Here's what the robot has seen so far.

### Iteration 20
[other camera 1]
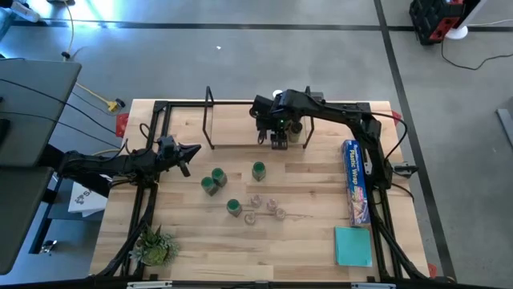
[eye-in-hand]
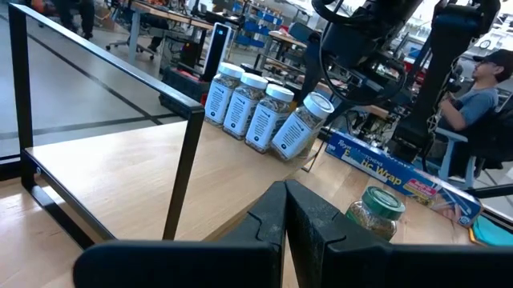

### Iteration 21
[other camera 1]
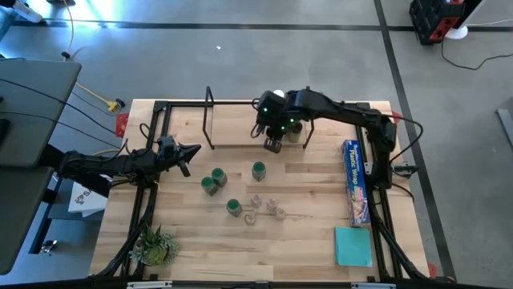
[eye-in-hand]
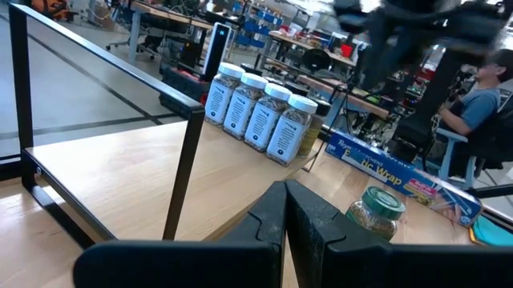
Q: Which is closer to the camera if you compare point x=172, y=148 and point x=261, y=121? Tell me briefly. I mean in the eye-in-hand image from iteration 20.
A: The nearer one is point x=172, y=148.
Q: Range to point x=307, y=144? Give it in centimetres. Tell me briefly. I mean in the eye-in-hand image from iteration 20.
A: About 46.2 centimetres.
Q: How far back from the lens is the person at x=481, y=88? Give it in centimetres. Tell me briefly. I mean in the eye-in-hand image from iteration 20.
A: 185.1 centimetres from the camera.
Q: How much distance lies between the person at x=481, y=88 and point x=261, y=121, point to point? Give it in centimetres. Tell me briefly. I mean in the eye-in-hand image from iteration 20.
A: approx 218.4 centimetres
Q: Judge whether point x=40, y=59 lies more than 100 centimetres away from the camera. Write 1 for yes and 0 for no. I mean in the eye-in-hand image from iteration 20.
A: 1
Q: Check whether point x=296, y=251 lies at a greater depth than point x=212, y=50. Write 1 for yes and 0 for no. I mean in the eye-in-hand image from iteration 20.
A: 0
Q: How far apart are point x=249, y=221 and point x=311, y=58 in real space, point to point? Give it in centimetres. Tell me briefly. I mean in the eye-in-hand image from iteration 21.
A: ~354.3 centimetres
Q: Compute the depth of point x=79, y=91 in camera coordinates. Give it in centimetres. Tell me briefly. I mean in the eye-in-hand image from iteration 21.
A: Approximately 226.6 centimetres.
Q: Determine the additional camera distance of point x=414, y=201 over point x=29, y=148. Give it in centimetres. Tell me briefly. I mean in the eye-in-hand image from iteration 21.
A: Approximately 31.7 centimetres.
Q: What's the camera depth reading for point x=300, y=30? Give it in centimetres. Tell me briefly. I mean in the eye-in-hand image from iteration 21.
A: It's roughly 360.3 centimetres from the lens.
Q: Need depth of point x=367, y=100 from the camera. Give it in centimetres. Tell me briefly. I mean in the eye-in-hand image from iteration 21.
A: It's roughly 215.0 centimetres from the lens.
